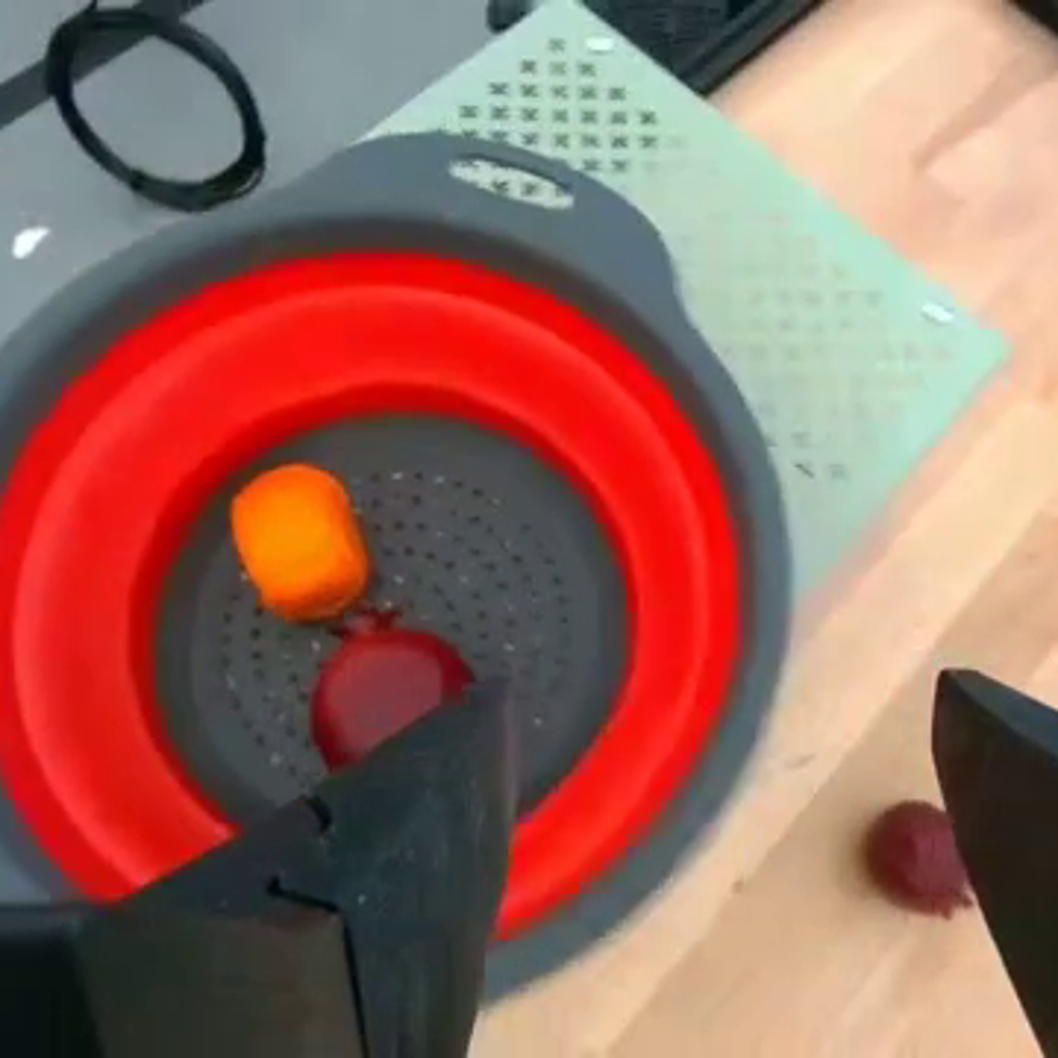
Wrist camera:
Dragging a cursor across the photo from the left edge to the right edge, which would it pass first, the dark red round fruit at (x=915, y=868) or the orange toy fruit at (x=295, y=524)? -> The orange toy fruit.
To give the dark red round fruit at (x=915, y=868) more sideways clearance from the orange toy fruit at (x=295, y=524), which way should the dark red round fruit at (x=915, y=868) be slid in the image, right or left? -> Right.
If the photo is cropped starting at the lower edge, would the orange toy fruit at (x=295, y=524) be removed before the dark red round fruit at (x=915, y=868)? -> No.
